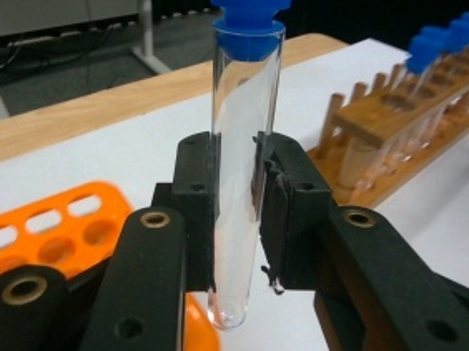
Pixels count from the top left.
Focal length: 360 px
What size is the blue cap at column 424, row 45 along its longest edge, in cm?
2.3

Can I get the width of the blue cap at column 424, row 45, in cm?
1.5

